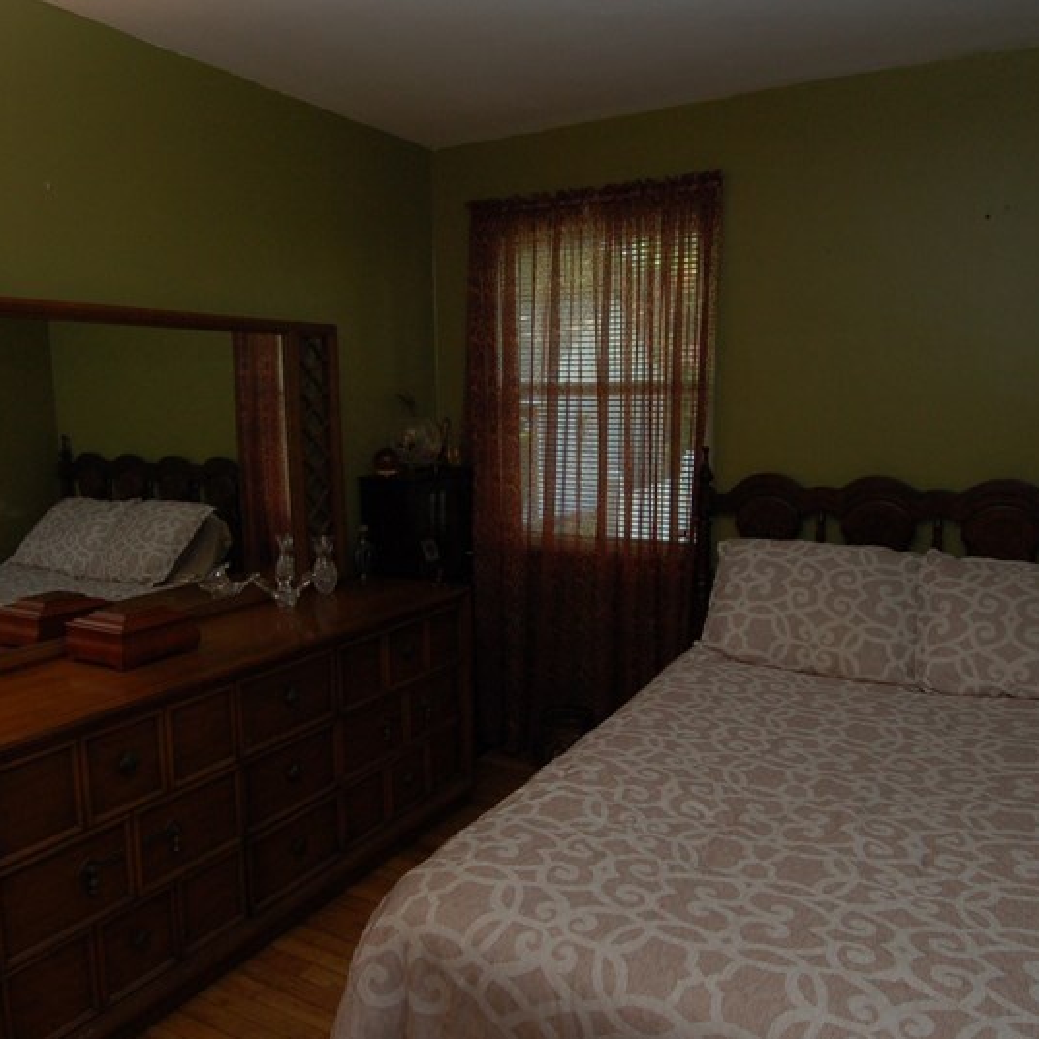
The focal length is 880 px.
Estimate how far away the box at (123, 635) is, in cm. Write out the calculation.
Opposite edges: (63, 645), (199, 629)
True size ≈ 36.1 cm
Apparent size = √((199 - 63)² + (645 - 629)²) = 137 px
Distance from the camera = focal length × true size / apparent size = 880 × 36.1 / 137 = 231.9 cm
